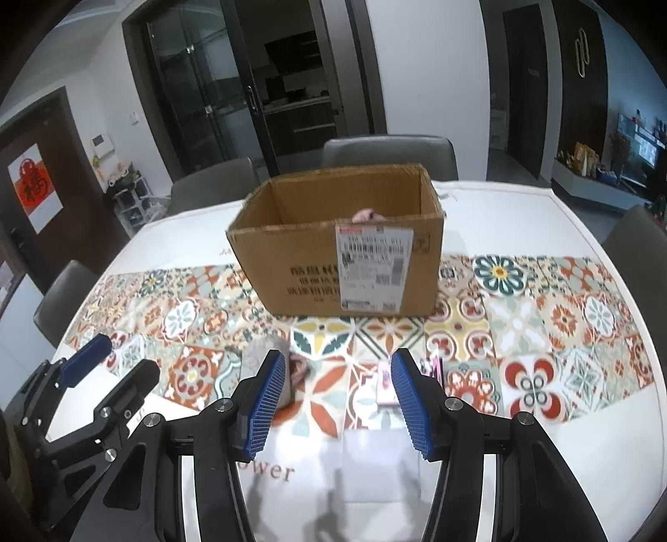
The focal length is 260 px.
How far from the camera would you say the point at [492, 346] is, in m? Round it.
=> Somewhere near 0.27m.
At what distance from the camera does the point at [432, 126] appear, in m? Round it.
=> Depth: 1.11m.
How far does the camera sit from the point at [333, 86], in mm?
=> It's 1211mm away.
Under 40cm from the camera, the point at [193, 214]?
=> no
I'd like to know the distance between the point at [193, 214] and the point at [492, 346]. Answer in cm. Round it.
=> That's roughly 87cm.
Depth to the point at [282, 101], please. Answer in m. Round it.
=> I'd say 2.79m.
